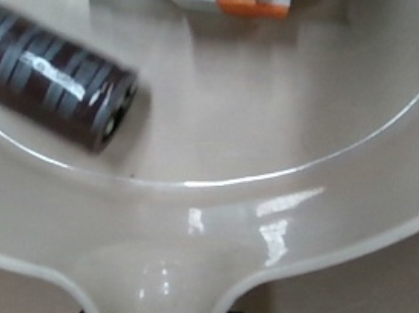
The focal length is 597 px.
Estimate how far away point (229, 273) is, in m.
0.16
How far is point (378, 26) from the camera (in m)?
0.20
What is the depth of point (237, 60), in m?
0.20
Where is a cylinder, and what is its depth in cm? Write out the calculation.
Position in the image: (43, 76)
Edge pixels: (20, 114), (61, 35)
Size in pixels = sqrt((61 - 20)^2 + (114 - 35)^2) = 89 px
Real size: about 2.9 cm
Distance from the camera = focal length * real size / size in pixels = 597 * 2.9 / 89 = 19.5 cm
